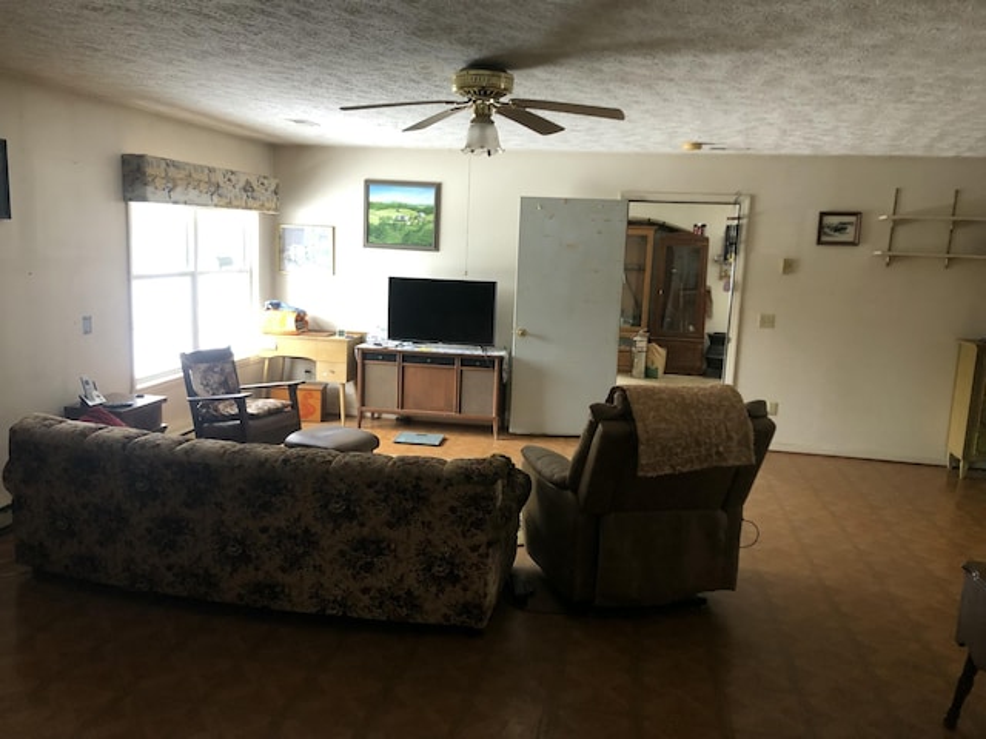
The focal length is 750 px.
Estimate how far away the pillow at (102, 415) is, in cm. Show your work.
Edges: (79, 416), (126, 425)
Real size ≈ 26.9 cm
Size in the image = √((126 - 79)² + (425 - 416)²) = 48 px
Depth = focal length · real size / size in the image = 750 · 26.9 / 48 = 420.3 cm
